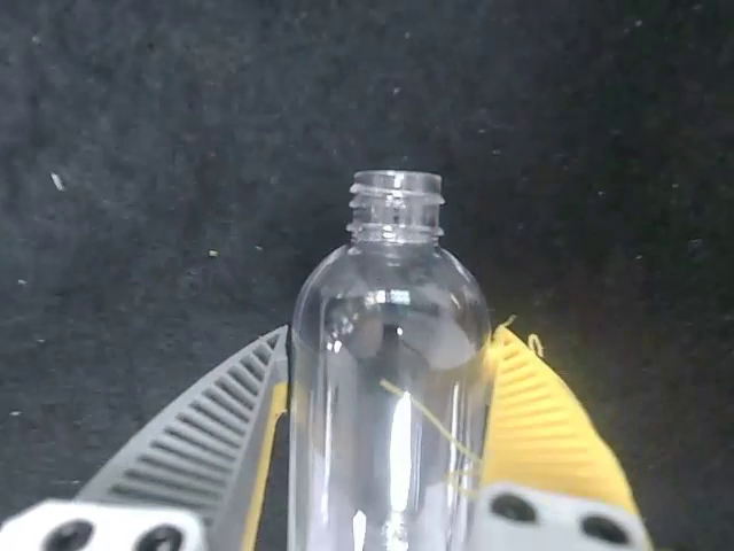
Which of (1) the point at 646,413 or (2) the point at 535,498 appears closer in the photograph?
(2) the point at 535,498

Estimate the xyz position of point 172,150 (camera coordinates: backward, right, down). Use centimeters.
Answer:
(-11.2, -3.9, -2.5)

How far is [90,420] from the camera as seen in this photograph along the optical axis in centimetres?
14.6

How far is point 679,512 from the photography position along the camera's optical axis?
177 millimetres

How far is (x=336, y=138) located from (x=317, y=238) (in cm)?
2.4

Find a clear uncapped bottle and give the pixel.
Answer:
[390,379]

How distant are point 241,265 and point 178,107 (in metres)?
0.037

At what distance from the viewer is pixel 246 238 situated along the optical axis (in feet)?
0.394

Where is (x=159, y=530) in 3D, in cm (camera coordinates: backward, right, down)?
(-7.1, -2.6, 3.6)

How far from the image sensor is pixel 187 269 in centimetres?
12.4

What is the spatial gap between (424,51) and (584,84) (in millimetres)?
35

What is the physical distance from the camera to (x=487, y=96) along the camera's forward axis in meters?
0.106

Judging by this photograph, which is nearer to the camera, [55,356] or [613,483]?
[613,483]

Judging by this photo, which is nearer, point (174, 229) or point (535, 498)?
point (535, 498)

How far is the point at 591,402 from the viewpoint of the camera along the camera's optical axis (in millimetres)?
151

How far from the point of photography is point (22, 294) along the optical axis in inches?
5.00

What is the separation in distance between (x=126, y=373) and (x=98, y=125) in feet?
0.213

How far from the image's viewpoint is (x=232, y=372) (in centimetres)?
10.8
